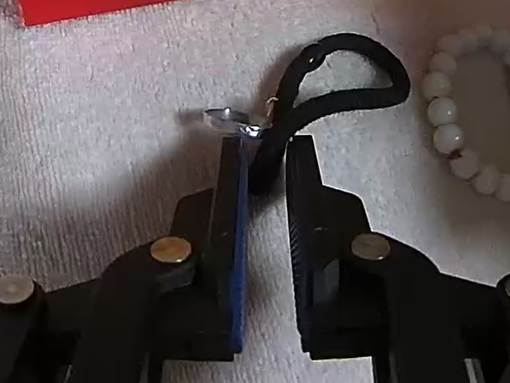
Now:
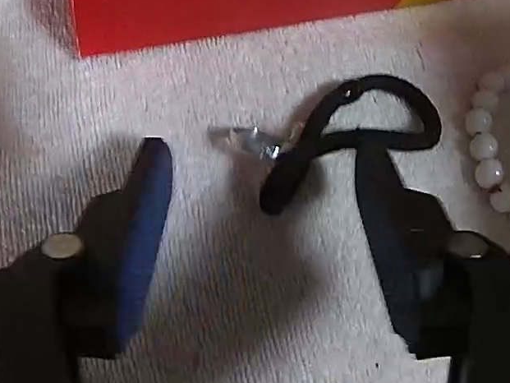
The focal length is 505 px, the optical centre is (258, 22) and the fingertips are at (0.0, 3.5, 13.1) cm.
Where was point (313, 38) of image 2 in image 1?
[263, 3]
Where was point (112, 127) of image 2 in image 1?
[57, 98]
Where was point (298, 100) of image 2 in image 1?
[254, 69]
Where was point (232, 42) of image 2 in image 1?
[179, 7]
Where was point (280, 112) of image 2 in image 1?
[230, 78]
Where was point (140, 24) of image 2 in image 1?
out of view
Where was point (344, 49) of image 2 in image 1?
[295, 14]
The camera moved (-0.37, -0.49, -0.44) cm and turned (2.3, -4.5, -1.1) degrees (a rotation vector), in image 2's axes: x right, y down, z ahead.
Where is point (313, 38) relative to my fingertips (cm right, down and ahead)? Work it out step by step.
Match in image 1: (263, 3)
Lens distortion: small
Corrected for the turn = (263, 3) rotated by (-2.3, 4.5, 1.1) degrees = (303, 24)
Parallax in y = 24 - 38 = -14 px
Pixels from centre = 24 - 22 = 2 px
Depth = (focal length × move down - pixels from centre × move ahead) / parallax = (505 × (-0.49) - 2 × (-0.44)) / (-14) = (-247.45 - (-0.88)) / (-14) = -246.57 / (-14) = 17.6 cm
Right of the camera = (x - centre x) × depth / focal length = (313 - 258) × 17.6 / 505 = 1.9 cm
Down from the camera = (y - centre y) × depth / focal length = (38 - 22) × 17.6 / 505 = 0.6 cm
From the fingertips = (right, down, depth) - fingertips = (1.9, 0.6, 17.6) - (0.0, 3.5, 13.1) = (1.9, -2.9, 4.5) cm
Is that point where the fingertips would close? no
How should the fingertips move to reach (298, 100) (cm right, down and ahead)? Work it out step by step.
Match in image 1: (254, 69)
Lens distortion: too large to triangulate
Depth by eye ≈ 15.4 cm
Right of the camera = (x - centre x) × depth / focal length = (298 - 258) × 15.4 / 505 = 1.2 cm
Down from the camera = (y - centre y) × depth / focal length = (100 - 22) × 15.4 / 505 = 2.4 cm
From the fingertips = (right, down, depth) - fingertips = (1.2, 2.4, 15.4) - (0.0, 3.5, 13.1) = (1.2, -1.1, 2.3) cm
Is that point where the fingertips would close? no
